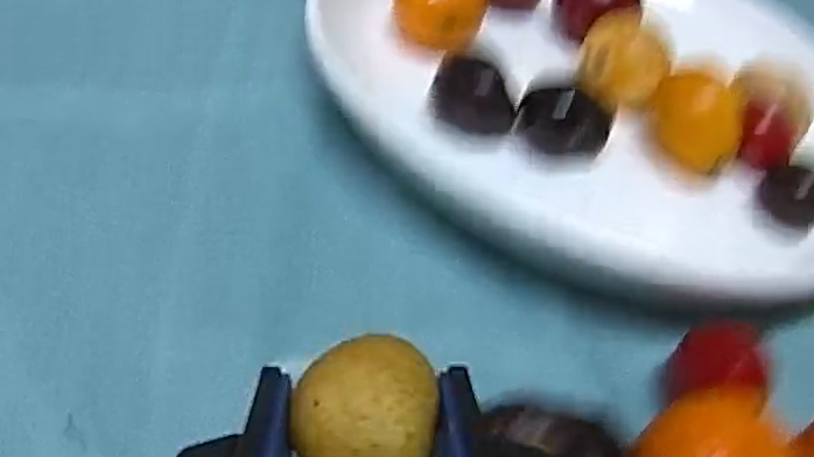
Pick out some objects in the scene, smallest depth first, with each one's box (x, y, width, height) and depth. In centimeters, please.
1. red fruit: [661, 322, 110, 83], 16.8 cm
2. dark purple fruit: [515, 84, 97, 73], 23.5 cm
3. orange fruit: [652, 68, 91, 108], 23.5 cm
4. dark purple fruit: [429, 55, 86, 81], 23.6 cm
5. red fruit: [738, 100, 61, 71], 24.2 cm
6. orange fruit: [576, 8, 95, 104], 26.0 cm

